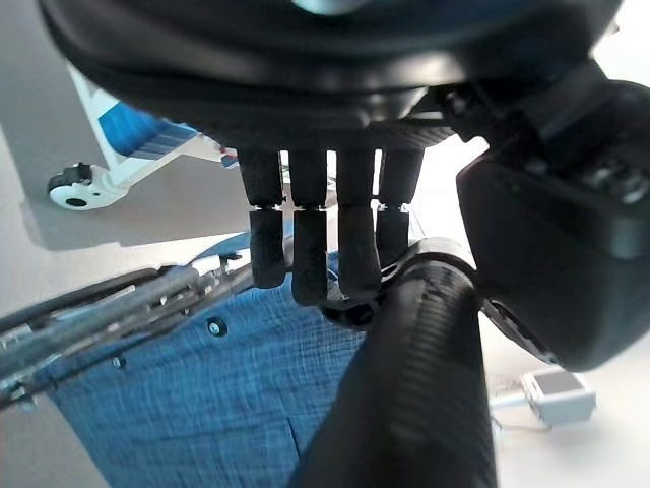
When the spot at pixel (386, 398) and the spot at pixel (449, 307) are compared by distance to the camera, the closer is the spot at pixel (386, 398).
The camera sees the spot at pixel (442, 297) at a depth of 79mm.
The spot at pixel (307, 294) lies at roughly 121mm from the camera.
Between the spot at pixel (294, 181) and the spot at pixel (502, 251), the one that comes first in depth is the spot at pixel (502, 251).
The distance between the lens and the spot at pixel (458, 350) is 62mm.
